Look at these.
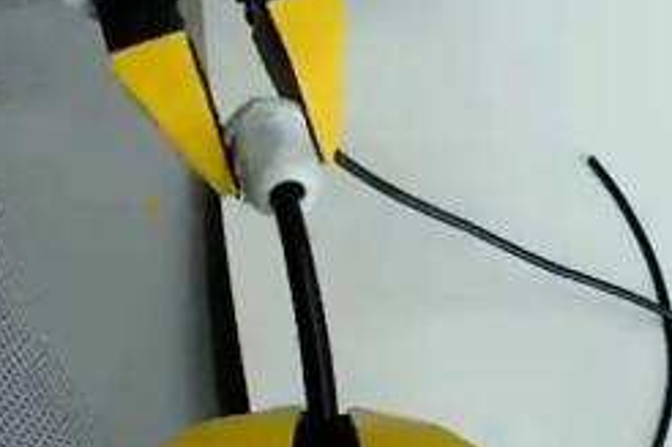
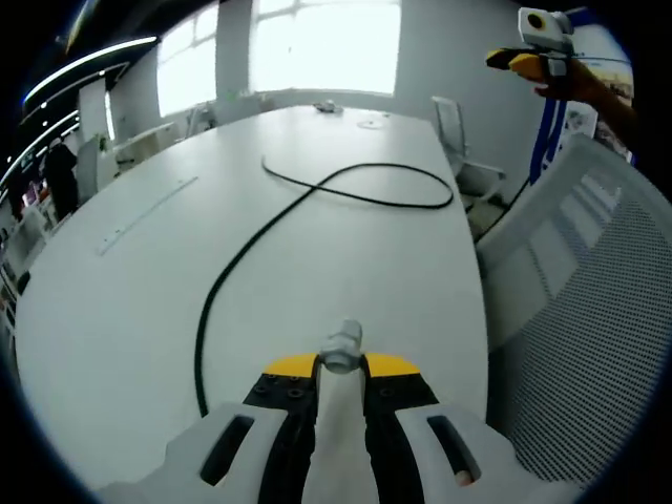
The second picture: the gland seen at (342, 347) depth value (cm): 11
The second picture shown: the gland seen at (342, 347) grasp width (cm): 2
